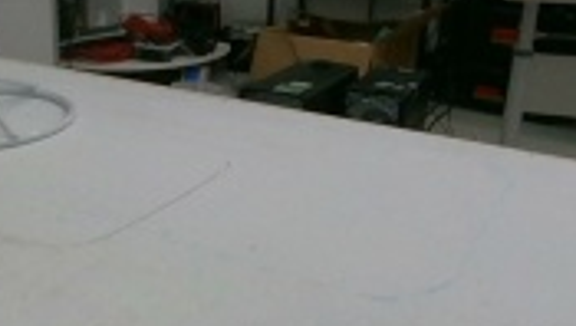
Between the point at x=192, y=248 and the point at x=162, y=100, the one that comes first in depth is the point at x=192, y=248.
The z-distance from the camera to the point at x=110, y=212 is 32 centimeters.
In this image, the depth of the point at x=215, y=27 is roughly 290 centimeters.
